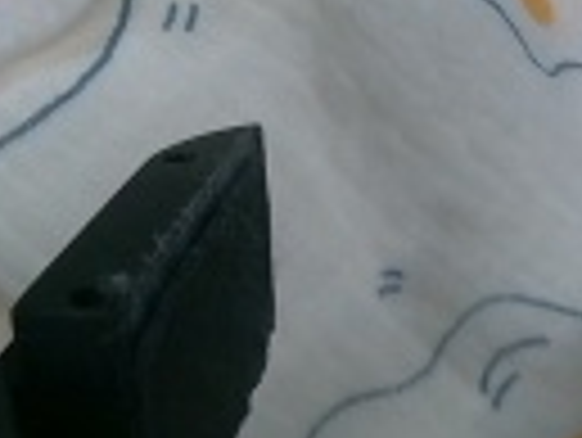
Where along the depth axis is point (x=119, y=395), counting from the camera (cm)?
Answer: 7.2 centimetres
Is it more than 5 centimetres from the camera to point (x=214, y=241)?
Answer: yes
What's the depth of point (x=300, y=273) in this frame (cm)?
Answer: 13.6 centimetres
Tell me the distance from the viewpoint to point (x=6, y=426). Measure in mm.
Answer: 68 millimetres
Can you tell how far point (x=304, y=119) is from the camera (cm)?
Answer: 13.9 centimetres
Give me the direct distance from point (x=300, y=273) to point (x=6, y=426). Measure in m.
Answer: 0.071 metres
